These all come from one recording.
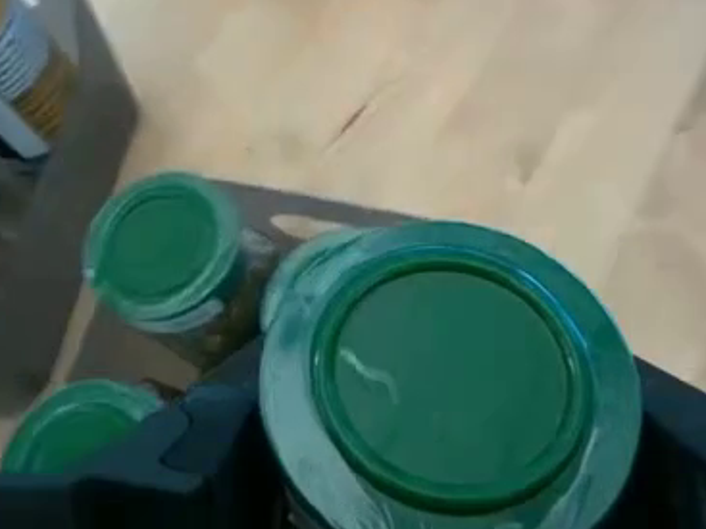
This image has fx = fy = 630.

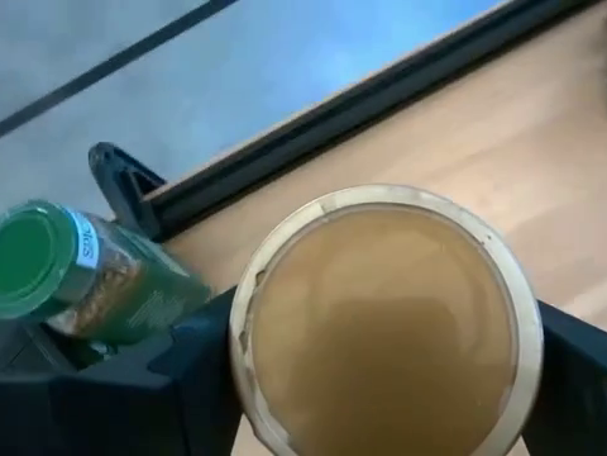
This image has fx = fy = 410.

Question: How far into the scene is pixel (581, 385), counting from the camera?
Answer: Estimated at 6.6 centimetres.

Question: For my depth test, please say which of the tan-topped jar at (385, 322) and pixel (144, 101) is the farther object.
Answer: Pixel (144, 101) sits farther back.

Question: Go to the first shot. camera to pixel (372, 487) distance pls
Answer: Roughly 6.7 centimetres.

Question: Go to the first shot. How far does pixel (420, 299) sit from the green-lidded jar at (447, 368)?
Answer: My estimate is 0.9 centimetres.

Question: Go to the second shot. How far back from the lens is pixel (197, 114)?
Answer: 134.1 centimetres, roughly.

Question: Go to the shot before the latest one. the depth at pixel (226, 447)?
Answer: About 6.5 centimetres from the camera.

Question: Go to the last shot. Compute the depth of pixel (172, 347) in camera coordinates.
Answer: It's about 7.1 centimetres away.

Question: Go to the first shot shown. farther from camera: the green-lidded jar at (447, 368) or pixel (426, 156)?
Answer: It's pixel (426, 156).

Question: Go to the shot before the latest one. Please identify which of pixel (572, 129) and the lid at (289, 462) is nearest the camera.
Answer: The lid at (289, 462) is nearer.

